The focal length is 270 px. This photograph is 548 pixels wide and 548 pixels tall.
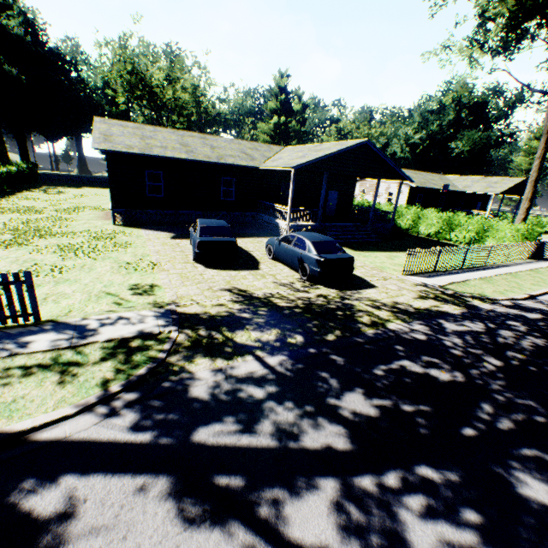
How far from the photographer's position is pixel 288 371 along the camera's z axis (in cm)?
567

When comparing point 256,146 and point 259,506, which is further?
point 256,146

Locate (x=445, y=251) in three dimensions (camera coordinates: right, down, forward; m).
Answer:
(8.63, -1.14, 13.77)

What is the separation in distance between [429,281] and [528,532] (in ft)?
32.8

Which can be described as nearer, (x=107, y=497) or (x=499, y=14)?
(x=107, y=497)

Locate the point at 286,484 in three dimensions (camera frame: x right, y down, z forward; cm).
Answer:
(16, 273, 356)

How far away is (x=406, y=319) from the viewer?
8398 mm

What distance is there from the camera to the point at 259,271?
11.6 metres

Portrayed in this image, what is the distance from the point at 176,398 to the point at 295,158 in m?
17.2

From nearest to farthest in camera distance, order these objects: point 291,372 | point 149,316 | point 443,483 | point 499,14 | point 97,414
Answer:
point 443,483
point 97,414
point 291,372
point 149,316
point 499,14

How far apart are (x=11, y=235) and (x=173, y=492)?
629 inches

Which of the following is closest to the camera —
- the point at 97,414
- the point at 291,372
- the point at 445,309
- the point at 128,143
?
the point at 97,414

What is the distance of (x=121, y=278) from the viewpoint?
9.55 m

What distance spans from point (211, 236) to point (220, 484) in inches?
368

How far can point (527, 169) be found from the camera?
7969 cm

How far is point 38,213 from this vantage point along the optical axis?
63.2 feet

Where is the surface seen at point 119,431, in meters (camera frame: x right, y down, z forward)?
(-2.28, 2.33, 4.05)

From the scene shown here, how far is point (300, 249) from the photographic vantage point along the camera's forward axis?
441 inches

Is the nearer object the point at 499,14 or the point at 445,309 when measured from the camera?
the point at 445,309

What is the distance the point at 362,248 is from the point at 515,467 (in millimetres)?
14551

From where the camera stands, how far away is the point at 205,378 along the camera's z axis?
207 inches

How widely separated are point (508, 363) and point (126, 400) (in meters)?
8.43

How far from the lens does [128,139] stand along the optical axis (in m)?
17.4
